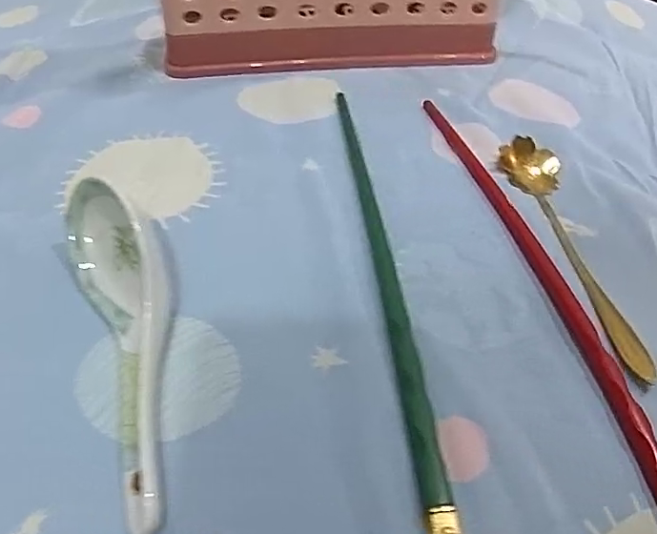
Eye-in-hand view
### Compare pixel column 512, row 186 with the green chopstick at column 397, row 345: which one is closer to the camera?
green chopstick at column 397, row 345

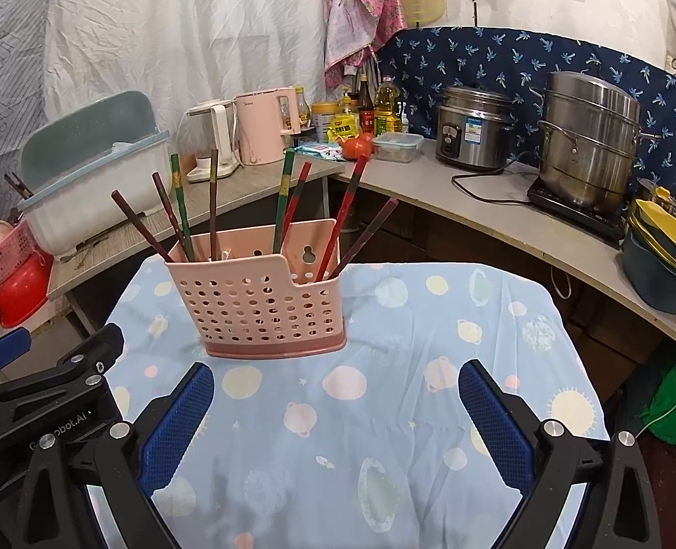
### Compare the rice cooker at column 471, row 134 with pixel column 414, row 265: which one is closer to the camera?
pixel column 414, row 265

